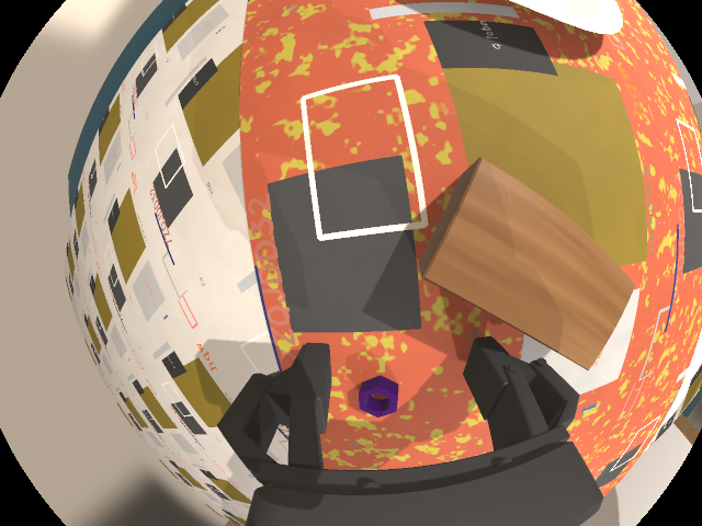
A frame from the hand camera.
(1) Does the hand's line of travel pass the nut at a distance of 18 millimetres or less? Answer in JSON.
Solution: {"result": false}
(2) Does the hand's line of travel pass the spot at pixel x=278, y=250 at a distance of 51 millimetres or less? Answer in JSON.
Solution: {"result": false}
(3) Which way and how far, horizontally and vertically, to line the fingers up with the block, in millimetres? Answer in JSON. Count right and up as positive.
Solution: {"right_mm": 34, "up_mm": 51}
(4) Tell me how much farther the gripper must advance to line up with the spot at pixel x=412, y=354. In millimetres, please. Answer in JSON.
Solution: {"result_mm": 11}
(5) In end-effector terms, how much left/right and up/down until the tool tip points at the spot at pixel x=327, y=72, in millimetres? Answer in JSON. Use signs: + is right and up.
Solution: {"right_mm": -35, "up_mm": 132}
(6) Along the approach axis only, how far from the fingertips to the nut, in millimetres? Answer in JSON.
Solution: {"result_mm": 5}
